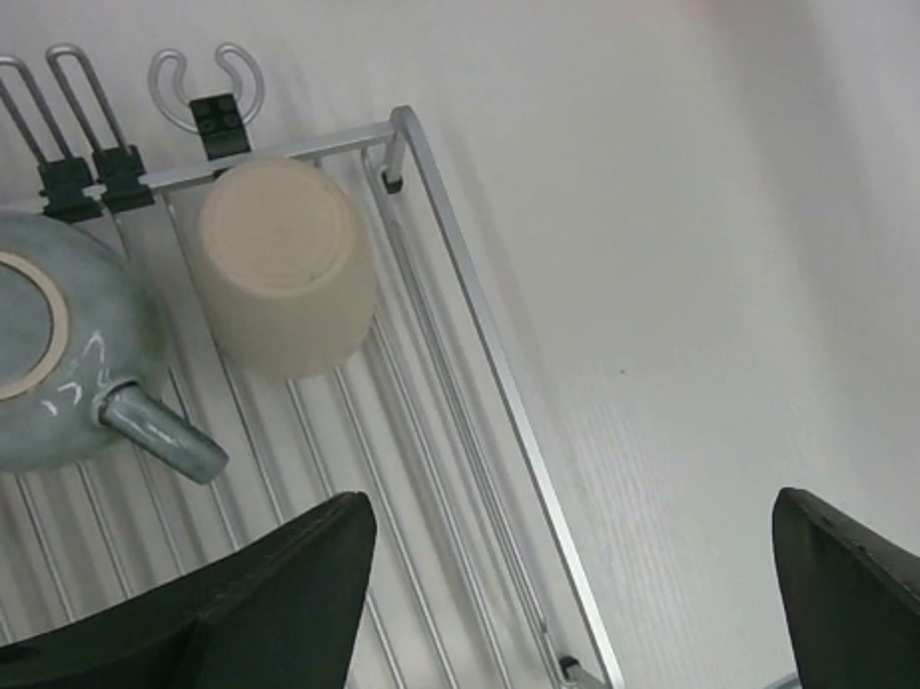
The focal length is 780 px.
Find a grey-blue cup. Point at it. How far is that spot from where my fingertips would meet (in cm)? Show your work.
Where the fingertips would meet: pixel (570, 511), depth ≈ 14.9 cm
Grey-blue cup: pixel (42, 340), depth ≈ 26.3 cm
Forward = object depth - fingertip depth = 26.3 - 14.9 = 11.4 cm
Right of the fingertips ≈ -17.9 cm
Down from the fingertips ≈ -4.3 cm
Total distance = √(forward² + right² + down²) = √(11.4² + (-17.9)² + (-4.3)²) = 21.7 cm
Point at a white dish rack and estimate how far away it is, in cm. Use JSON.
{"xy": [485, 658], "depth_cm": 42.7}
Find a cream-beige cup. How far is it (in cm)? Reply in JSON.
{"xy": [286, 280], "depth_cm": 27.0}
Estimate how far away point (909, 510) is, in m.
0.525
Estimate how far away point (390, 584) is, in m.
0.415
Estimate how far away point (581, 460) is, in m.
0.458
